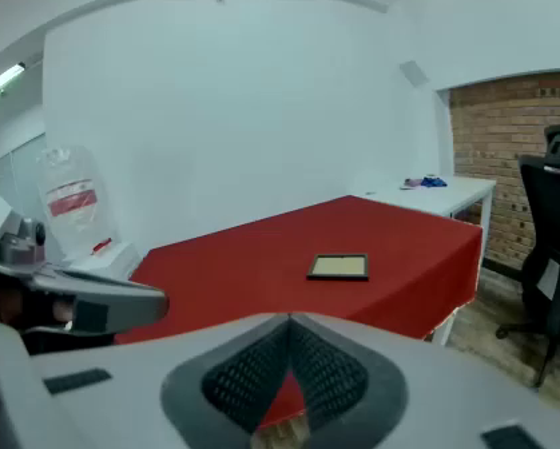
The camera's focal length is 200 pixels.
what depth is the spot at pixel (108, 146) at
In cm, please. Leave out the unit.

78.6

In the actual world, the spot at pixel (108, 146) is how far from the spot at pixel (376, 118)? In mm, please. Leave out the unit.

1581

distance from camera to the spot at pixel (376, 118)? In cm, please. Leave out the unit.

117.6

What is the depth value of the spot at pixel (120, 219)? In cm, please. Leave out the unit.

88.9

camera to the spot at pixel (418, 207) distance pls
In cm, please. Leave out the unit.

80.7

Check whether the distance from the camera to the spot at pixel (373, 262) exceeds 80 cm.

No

